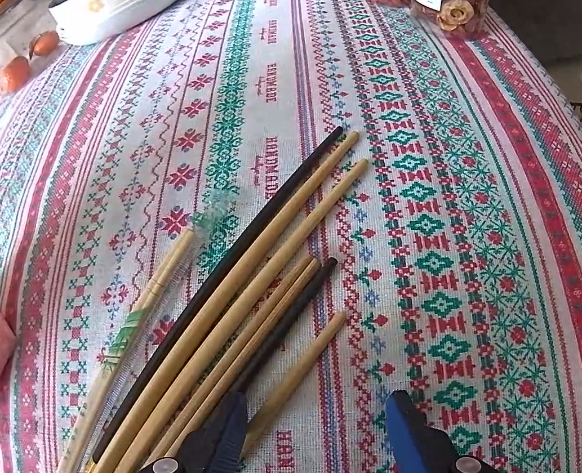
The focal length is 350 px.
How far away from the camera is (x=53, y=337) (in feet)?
0.486

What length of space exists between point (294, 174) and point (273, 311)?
2.62 inches

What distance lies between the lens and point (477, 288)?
0.125 m

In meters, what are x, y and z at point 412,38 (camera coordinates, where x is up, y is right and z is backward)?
(0.150, 0.082, -0.213)

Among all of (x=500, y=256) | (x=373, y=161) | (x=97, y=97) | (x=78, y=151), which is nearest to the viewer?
(x=500, y=256)

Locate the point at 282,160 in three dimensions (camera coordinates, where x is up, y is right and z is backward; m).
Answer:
(0.038, -0.005, -0.171)

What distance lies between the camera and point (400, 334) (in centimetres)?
12.2

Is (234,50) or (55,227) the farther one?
(234,50)

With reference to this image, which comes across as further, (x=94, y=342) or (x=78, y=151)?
(x=78, y=151)

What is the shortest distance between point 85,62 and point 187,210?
265 mm

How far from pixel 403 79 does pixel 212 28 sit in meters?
0.168

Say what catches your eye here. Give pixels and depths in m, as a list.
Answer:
- loose chopsticks (235, 314): 0.133 m

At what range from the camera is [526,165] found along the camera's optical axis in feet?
0.489

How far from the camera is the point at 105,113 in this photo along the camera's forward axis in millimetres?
226

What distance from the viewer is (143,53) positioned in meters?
0.257

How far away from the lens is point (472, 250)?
0.133m

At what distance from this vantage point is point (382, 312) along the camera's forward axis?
127 millimetres

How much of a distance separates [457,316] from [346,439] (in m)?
0.064
